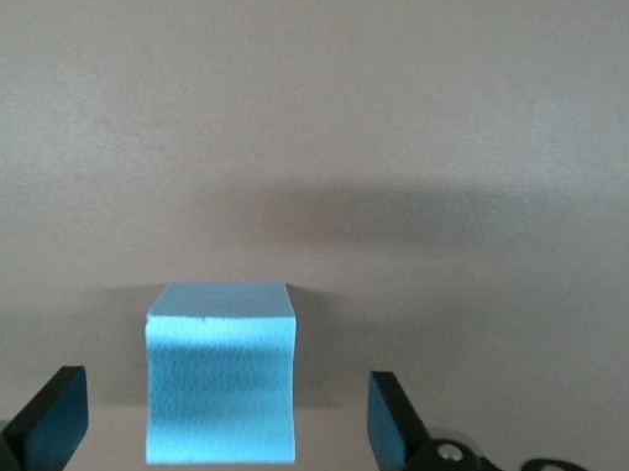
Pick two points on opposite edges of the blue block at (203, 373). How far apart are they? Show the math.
Real size ≈ 5.4 cm
Edge pixels: (148, 373), (292, 373)
Size in pixels = 292 - 148 = 144 px
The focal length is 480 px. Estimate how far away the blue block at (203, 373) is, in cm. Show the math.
Depth = focal length × real size / size in pixels = 480 × 5.4 / 144 = 18.0 cm
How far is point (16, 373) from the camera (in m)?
0.240
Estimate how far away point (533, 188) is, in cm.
24.3
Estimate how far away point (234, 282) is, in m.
0.241
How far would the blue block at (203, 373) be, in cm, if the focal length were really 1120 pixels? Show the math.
Depth = focal length × real size / size in pixels = 1120 × 5.4 / 144 = 42.0 cm
